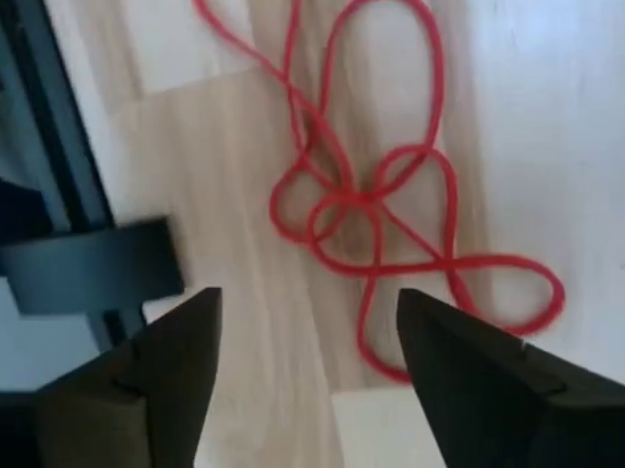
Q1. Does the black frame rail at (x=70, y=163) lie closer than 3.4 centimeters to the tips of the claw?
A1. Nope.

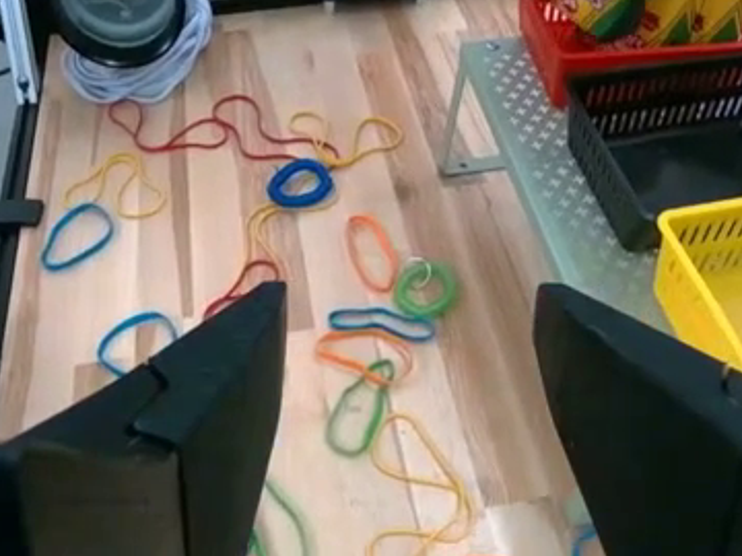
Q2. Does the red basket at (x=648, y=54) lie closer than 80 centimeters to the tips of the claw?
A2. Yep.

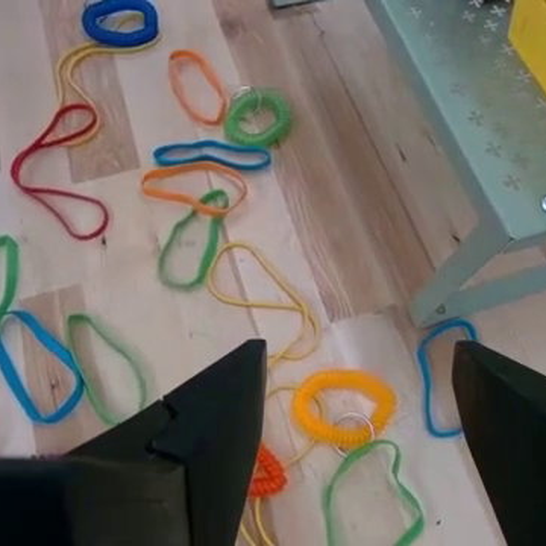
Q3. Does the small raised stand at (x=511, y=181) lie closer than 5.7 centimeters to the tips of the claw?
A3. Nope.

